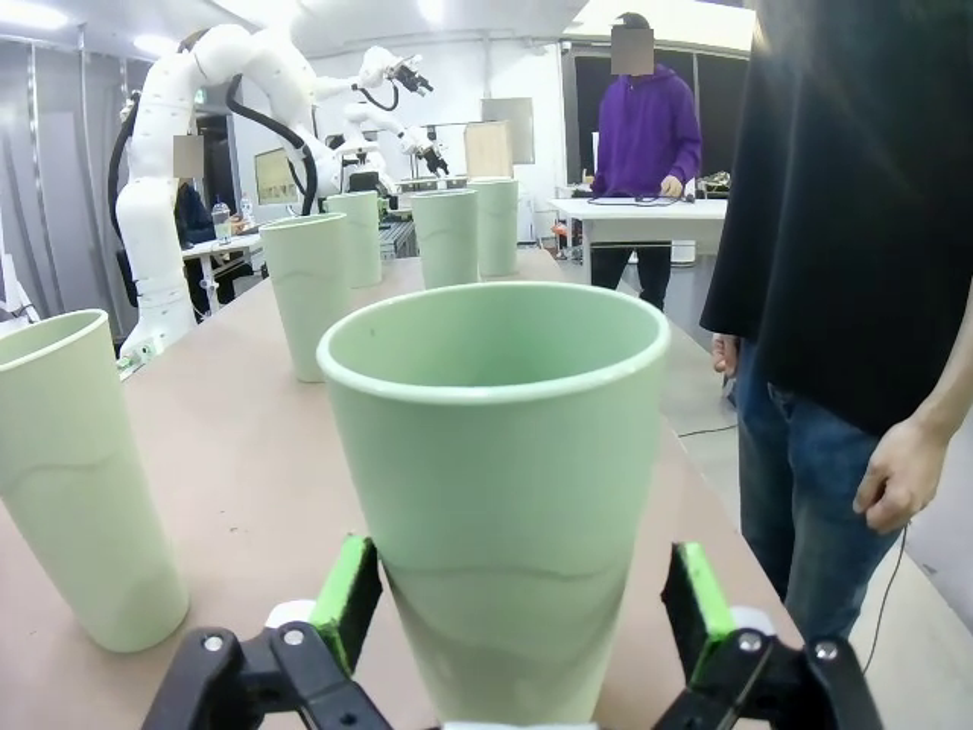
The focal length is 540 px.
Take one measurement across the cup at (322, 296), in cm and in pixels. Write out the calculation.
True span ≈ 7.3 cm
Opposite edges: (276, 303), (349, 293)
Span in the image = √((349 - 276)² + (303 - 293)²) = 74 px
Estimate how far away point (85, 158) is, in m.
2.979
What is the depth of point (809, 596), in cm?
57.6
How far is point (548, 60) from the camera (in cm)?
538.7
